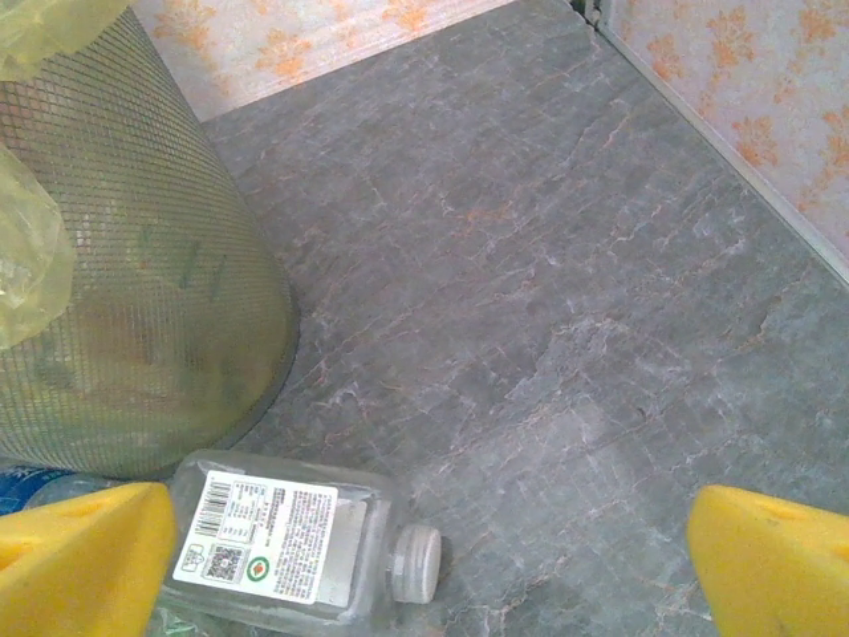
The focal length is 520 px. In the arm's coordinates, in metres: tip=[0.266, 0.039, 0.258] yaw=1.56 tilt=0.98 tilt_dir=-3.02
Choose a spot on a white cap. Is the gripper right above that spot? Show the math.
White cap: at (417, 556)
Spot straight below the gripper: (514, 577)
Gap right in the picture: about -0.048 m
Gap up in the picture: about 0.007 m
Picture right, in the arm's axes = (cos(yaw), sin(yaw)) = (cos(1.56), sin(1.56)) = (0.011, 1.000)
Picture up, in the arm's axes = (-sin(yaw), cos(yaw)) = (-1.000, 0.011)
Move = gap right * picture right + gap up * picture up = -0.048 * (0.011, 1.000) + 0.007 * (-1.000, 0.011) = (-0.008, -0.048) m
Goal = tip + move = (0.266, 0.039) + (-0.008, -0.048) = (0.258, -0.009) m
Length of the move = sqrt((-0.008)^2 + (-0.048)^2) = 0.049 m
Lined up (within 0.02 m)? 0.049 >= 0.02, so no
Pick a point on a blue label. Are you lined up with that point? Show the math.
Blue label: at (21, 481)
Spot straight below the gripper: (514, 577)
Gap right in the picture: about -0.301 m
Gap up in the picture: about 0.053 m
Picture right, in the arm's axes = (cos(yaw), sin(yaw)) = (cos(1.56), sin(1.56)) = (0.011, 1.000)
Picture up, in the arm's axes = (-sin(yaw), cos(yaw)) = (-1.000, 0.011)
Move = gap right * picture right + gap up * picture up = -0.301 * (0.011, 1.000) + 0.053 * (-1.000, 0.011) = (-0.056, -0.300) m
Goal = tip + move = (0.266, 0.039) + (-0.056, -0.300) = (0.210, -0.261) m
Length of the move = sqrt((-0.056)^2 + (-0.300)^2) = 0.305 m
Lined up (within 0.02 m)? 0.305 >= 0.02, so no
